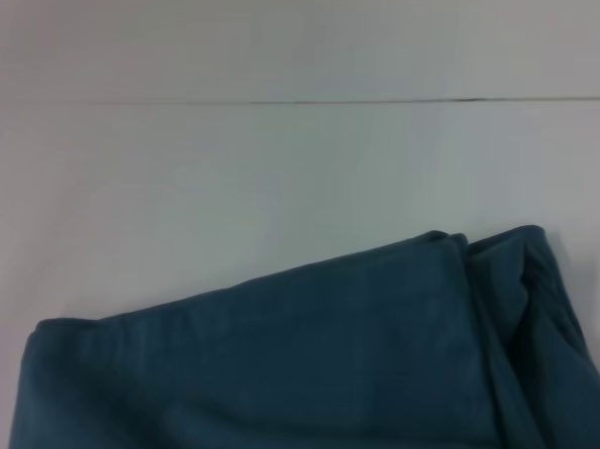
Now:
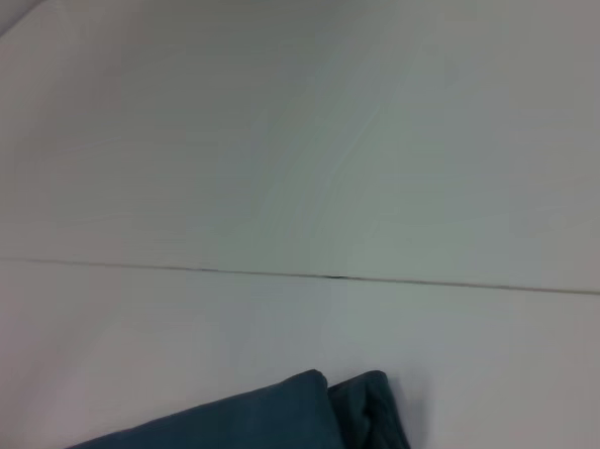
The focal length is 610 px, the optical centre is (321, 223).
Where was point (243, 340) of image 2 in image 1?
[351, 192]
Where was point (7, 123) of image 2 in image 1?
out of view
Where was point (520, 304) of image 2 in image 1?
out of view
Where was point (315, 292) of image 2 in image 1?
[438, 132]
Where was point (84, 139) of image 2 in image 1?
out of view
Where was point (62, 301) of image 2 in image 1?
[138, 151]
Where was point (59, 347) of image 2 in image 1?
[140, 203]
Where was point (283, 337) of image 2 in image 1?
[400, 188]
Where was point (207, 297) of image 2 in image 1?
[303, 142]
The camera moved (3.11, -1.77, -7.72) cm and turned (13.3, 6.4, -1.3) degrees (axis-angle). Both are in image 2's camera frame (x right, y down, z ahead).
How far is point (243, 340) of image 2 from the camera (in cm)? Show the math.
Match in image 1: (351, 192)
Lens distortion: small
Without the rotation = (351, 192) rotated by (-13.3, -6.4, 1.3) degrees = (281, 335)
Parallax in x = 281 − 243 = 38 px
Pixels from centre = 281 − 321 = -40 px
Depth = (focal length × move right − pixels from centre × move ahead) ÷ parallax = (610 × 3.11 − (-40) × (-7.72)) ÷ 38 = (1897.1 − 308.8) ÷ 38 = 1588.3 ÷ 38 = 41.8 cm
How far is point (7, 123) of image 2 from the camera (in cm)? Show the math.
Match in image 1: out of view, so can't triangulate
Depth ≈ 74.5 cm
